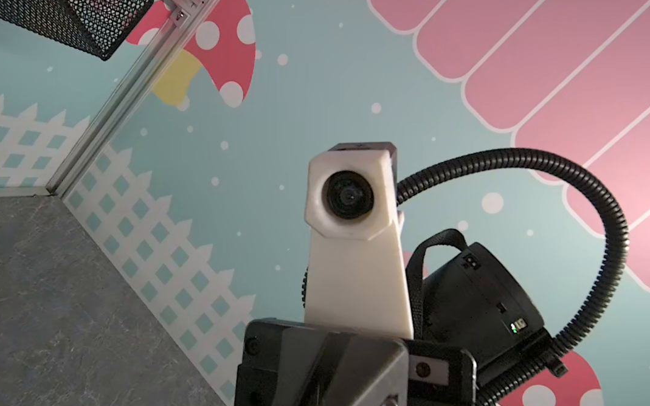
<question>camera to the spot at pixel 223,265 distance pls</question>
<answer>745 millimetres</answer>
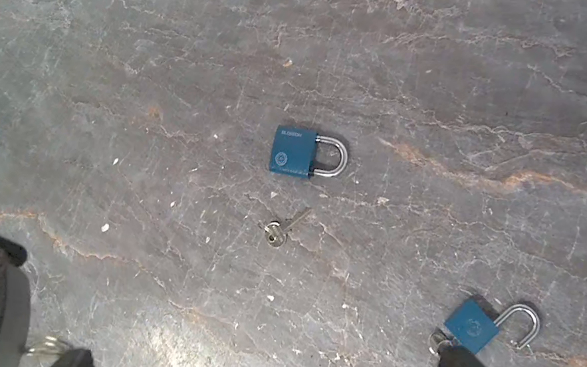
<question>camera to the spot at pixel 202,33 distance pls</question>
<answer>430 millimetres</answer>
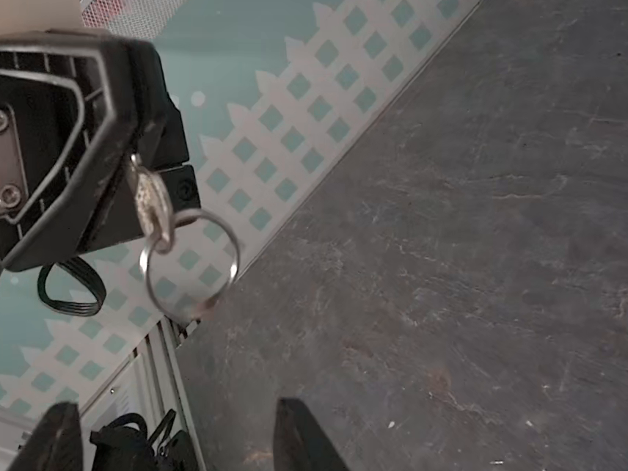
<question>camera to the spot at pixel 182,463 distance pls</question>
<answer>605 millimetres</answer>
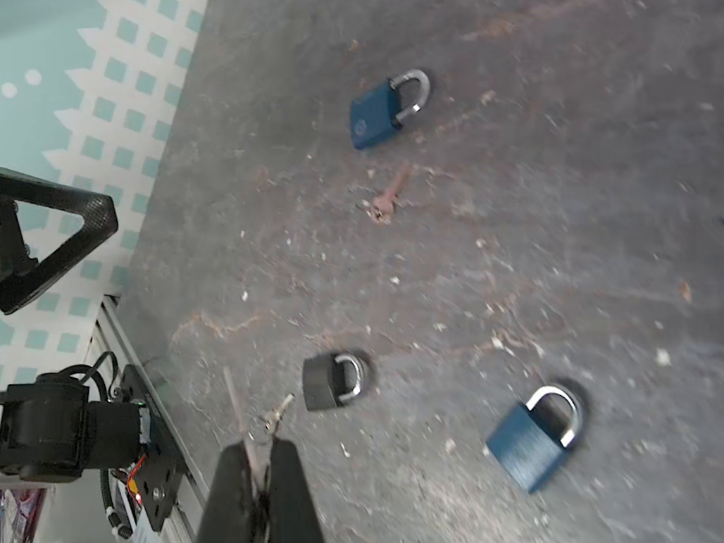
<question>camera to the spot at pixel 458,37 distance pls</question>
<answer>300 millimetres</answer>
